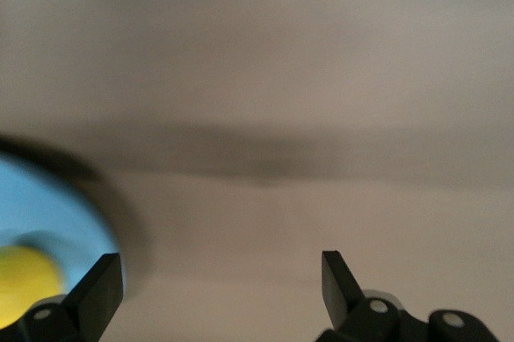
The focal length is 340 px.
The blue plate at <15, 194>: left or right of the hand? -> The lateral correction needed for the blue plate at <15, 194> is to the left.
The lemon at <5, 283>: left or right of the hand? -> The lateral correction needed for the lemon at <5, 283> is to the left.
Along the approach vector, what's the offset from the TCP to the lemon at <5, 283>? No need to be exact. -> Along where the gripper points, the separation between its tips and the lemon at <5, 283> is 8 centimeters.
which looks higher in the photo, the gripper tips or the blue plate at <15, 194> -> The blue plate at <15, 194> is higher in the photo.
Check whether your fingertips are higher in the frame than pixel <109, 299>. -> Yes.
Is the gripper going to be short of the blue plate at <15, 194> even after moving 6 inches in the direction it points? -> No
